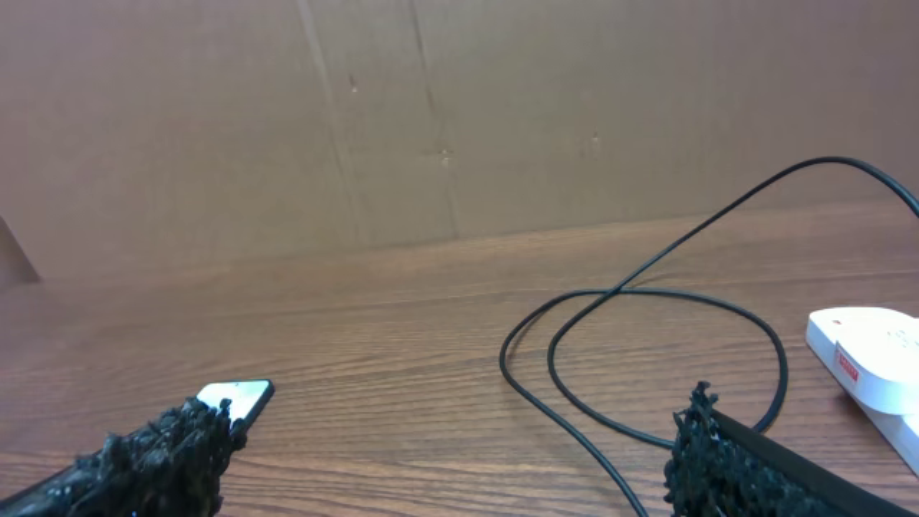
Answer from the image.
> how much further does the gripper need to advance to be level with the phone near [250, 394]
It's 25.8 centimeters.
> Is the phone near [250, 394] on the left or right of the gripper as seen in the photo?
Confirmed: left.
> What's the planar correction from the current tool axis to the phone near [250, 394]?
You'd move 18.7 centimeters left and 21.7 centimeters down.
